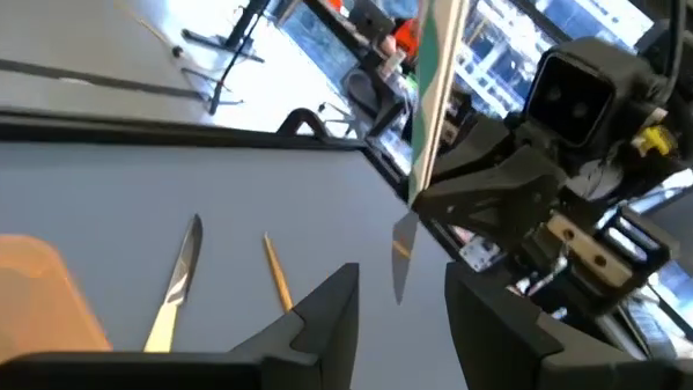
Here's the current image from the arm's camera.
**Question:** What translation, sideways and vertical only, points the jaws at the outermost utensil @ (159, 343)? (in mm) Roughly is fine.
**Answer:** 145 millimetres to the left / 106 millimetres down

**Question:** Compute the distance along the gripper's forward axis from the finger tips to the outermost utensil @ (159, 343). (in mm) Roughly is fine.
**Answer:** 100 millimetres

